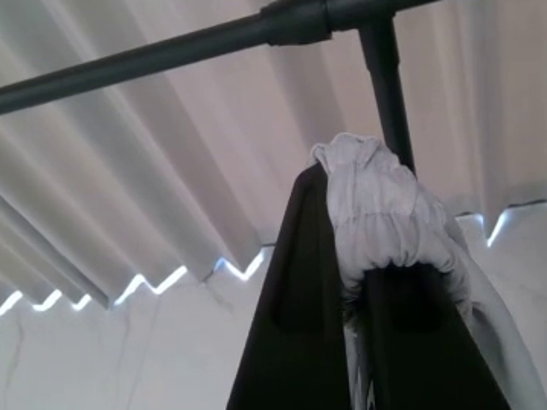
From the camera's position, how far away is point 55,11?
1.078 meters

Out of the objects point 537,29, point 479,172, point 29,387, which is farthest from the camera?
point 29,387

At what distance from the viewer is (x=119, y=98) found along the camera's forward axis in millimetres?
1211

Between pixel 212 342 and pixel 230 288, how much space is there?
190 millimetres

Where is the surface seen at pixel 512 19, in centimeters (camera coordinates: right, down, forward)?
(51.8, -40.1, 102.3)

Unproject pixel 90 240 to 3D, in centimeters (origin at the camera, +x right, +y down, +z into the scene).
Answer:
(-59.5, 11.6, 163.3)

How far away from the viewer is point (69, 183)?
1442 mm

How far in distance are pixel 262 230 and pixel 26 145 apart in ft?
2.440

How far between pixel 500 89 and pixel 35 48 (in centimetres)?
110.1

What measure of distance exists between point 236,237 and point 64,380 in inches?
28.84

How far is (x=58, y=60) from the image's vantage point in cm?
113.9

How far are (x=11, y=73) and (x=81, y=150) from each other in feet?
0.847

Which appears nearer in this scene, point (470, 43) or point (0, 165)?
point (470, 43)

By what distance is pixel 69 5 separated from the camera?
1064mm

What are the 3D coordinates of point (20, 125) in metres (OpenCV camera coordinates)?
(-0.651, -0.204, 1.282)

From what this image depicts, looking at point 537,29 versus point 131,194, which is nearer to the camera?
point 537,29

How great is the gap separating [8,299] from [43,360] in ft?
1.255

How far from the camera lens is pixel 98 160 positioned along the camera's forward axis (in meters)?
1.370

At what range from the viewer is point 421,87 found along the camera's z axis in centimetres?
118.0

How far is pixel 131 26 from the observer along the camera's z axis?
3.643ft

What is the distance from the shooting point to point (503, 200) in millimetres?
1425

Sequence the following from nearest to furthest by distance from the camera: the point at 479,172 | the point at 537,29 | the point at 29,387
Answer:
the point at 537,29
the point at 479,172
the point at 29,387

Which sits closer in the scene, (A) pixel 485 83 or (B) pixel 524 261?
(A) pixel 485 83
